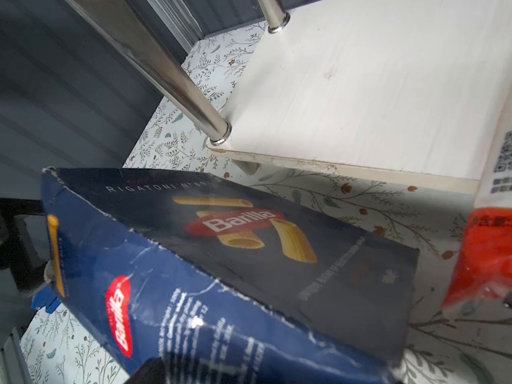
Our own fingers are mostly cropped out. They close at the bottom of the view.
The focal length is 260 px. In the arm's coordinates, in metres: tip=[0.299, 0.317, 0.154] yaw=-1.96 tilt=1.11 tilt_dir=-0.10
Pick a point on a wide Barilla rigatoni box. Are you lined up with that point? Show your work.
Wide Barilla rigatoni box: pixel (208, 275)
Spot straight below the gripper: (260, 372)
Gap right in the picture ~ 0.000 m
Gap up in the picture ~ 0.024 m
Picture right, in the arm's axes = (cos(yaw), sin(yaw)) = (cos(-1.96), sin(-1.96)) = (-0.379, -0.925)
Picture up, in the arm's axes = (-sin(yaw), cos(yaw)) = (0.925, -0.379)
Move = gap right * picture right + gap up * picture up = 0.000 * (-0.379, -0.925) + 0.024 * (0.925, -0.379) = (0.022, -0.009) m
Target = tip + move = (0.299, 0.317) + (0.022, -0.009) = (0.321, 0.308) m
Length of the move = sqrt(0.022**2 + (-0.009)**2) = 0.024 m
Lined up (within 0.02 m)? 0.024 >= 0.02, so no
